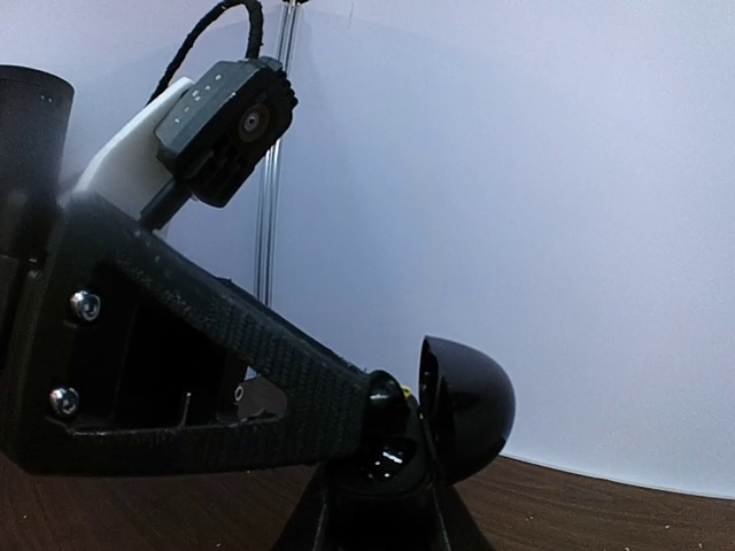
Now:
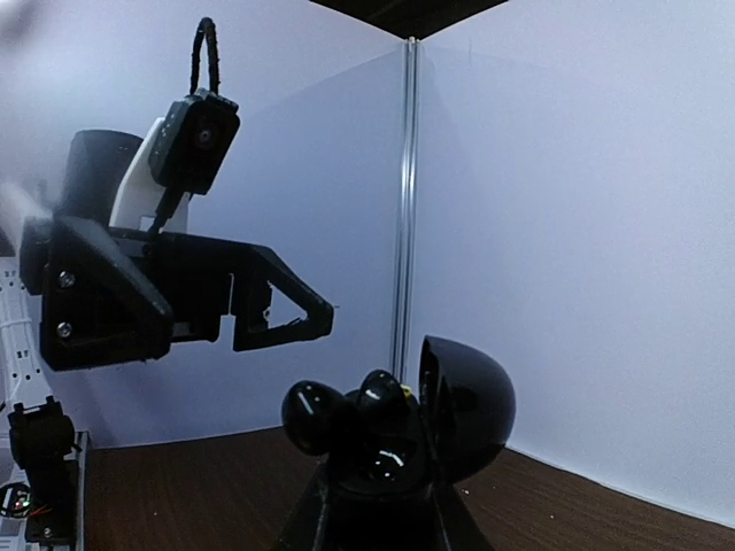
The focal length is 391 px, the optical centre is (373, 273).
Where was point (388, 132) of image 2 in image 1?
hidden
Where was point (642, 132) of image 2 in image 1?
[522, 105]
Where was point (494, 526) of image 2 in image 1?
hidden
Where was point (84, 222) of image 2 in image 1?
moved
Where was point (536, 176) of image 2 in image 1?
[409, 143]
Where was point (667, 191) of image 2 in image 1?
[544, 162]
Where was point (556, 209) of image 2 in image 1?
[427, 176]
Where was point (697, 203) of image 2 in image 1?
[574, 175]
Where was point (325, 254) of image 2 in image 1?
[186, 220]
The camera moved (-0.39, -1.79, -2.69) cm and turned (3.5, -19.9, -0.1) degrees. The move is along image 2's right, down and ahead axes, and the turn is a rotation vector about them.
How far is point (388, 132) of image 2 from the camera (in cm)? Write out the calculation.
In image 1: hidden, so can't triangulate
Depth ~ 90.4 cm
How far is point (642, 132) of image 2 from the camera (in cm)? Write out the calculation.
In image 1: (522, 105)
Lens distortion: too large to triangulate
Depth ~ 49.4 cm
